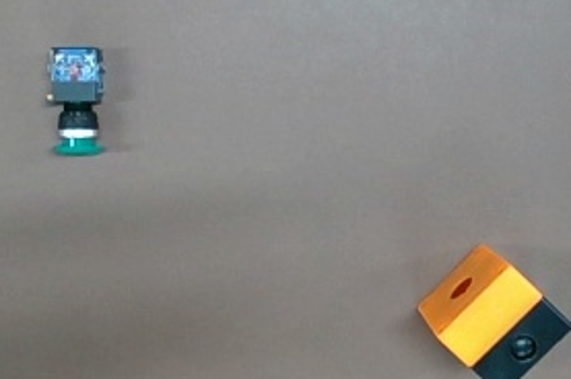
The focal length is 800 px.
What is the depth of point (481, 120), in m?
0.602
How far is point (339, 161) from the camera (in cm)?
61.0
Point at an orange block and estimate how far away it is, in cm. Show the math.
Pixel: (485, 297)
Opposite edges: (442, 339), (513, 268)
Size in pixels = sqrt((513 - 442)^2 + (339 - 268)^2) = 100 px
True size: about 7.0 cm
Depth = focal length * true size / size in pixels = 800 * 7.0 / 100 = 56.0 cm
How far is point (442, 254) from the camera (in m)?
0.620
